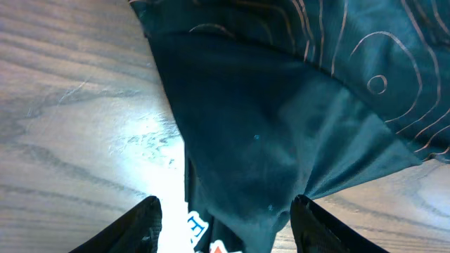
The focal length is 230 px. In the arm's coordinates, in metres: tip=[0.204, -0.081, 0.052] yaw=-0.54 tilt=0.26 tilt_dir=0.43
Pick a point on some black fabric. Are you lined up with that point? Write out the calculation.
Black fabric: pixel (305, 81)
Spot straight below the gripper: (215, 170)
Error right in the image ≈ 0.057 m
Error up in the image ≈ 0.049 m
Image right, in the arm's axes = (cos(yaw), sin(yaw)) = (cos(-0.54), sin(-0.54)) = (0.858, -0.514)
Image up, in the arm's axes = (-sin(yaw), cos(yaw)) = (0.514, 0.858)
Move = error right × image right + error up × image up = 0.057 × (0.858, -0.514) + 0.049 × (0.514, 0.858) = (0.074, 0.013) m
Target = tip + move = (0.204, -0.081) + (0.074, 0.013) = (0.278, -0.068) m
Distance to move = √(0.074² + 0.013²) = 0.075 m
Lined up (within 0.02 m)? 0.075 ≥ 0.02, so no
